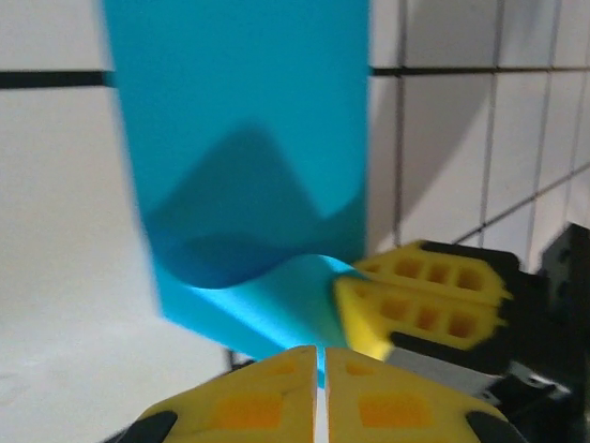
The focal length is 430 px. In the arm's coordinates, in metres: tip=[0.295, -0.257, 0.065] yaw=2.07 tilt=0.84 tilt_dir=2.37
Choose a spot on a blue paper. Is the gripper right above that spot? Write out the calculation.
Blue paper: at (240, 52)
Where the gripper would land: (191, 296)
Error right in the picture ≈ 0.022 m
Error up in the picture ≈ 0.072 m
Picture right, in the arm's axes = (cos(yaw), sin(yaw)) = (cos(2.07), sin(2.07)) = (-0.479, 0.878)
Picture up, in the arm's axes = (-sin(yaw), cos(yaw)) = (-0.878, -0.479)
Move = error right × picture right + error up × picture up = 0.022 × (-0.479, 0.878) + 0.072 × (-0.878, -0.479) = (-0.074, -0.015) m
Target = tip + move = (0.295, -0.257) + (-0.074, -0.015) = (0.221, -0.272) m
Distance to move = √((-0.074)² + (-0.015)²) = 0.076 m
Lined up (within 0.02 m)? 0.076 ≥ 0.02, so no
